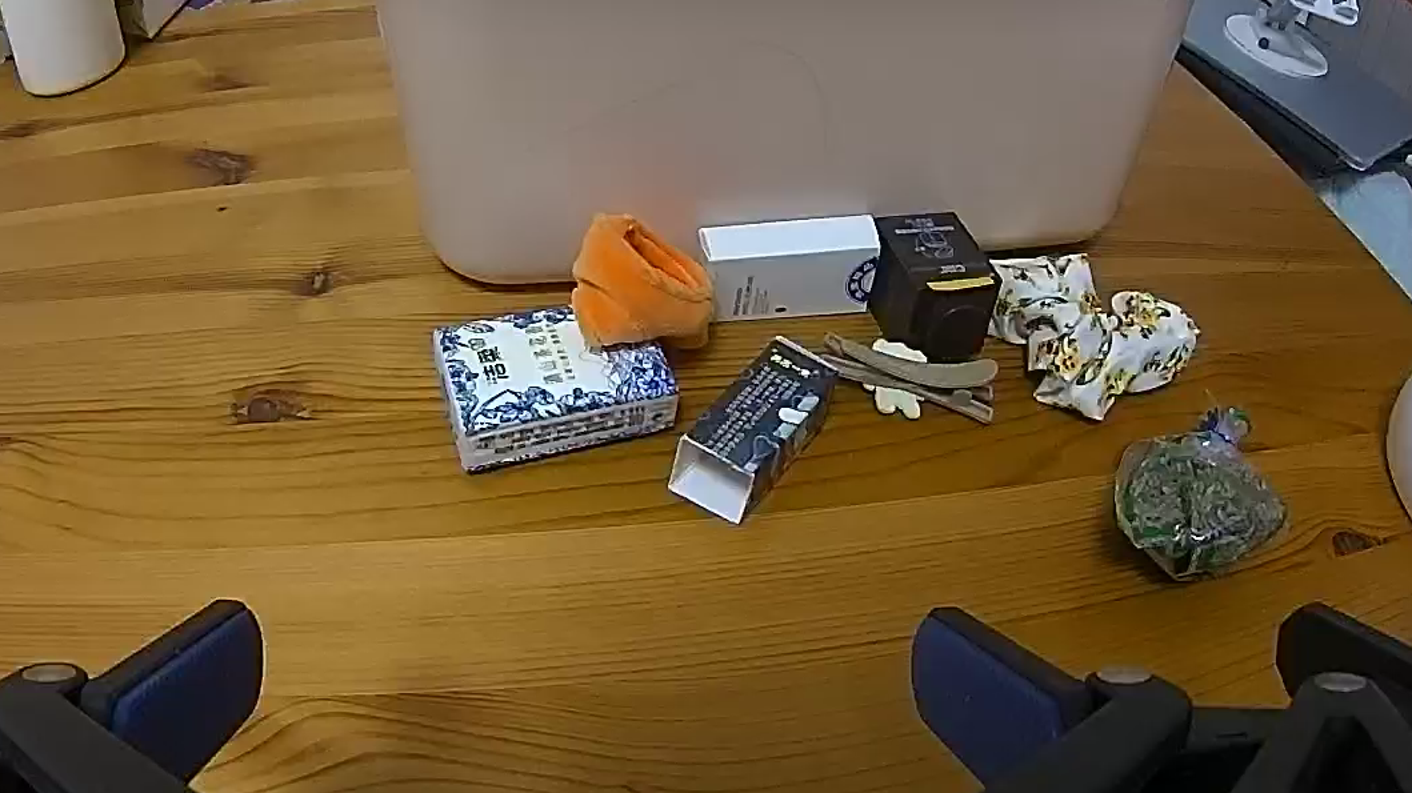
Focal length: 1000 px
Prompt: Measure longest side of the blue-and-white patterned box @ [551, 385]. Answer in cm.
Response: 6.5 cm

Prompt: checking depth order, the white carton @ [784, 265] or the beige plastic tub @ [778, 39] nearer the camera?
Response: The beige plastic tub

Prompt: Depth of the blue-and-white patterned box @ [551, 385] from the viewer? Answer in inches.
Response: 11.1 in

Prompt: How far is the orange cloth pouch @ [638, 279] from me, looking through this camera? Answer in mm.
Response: 278 mm

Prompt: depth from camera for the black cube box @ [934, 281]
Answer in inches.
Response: 11.9 in

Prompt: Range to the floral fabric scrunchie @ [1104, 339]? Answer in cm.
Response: 29.9 cm

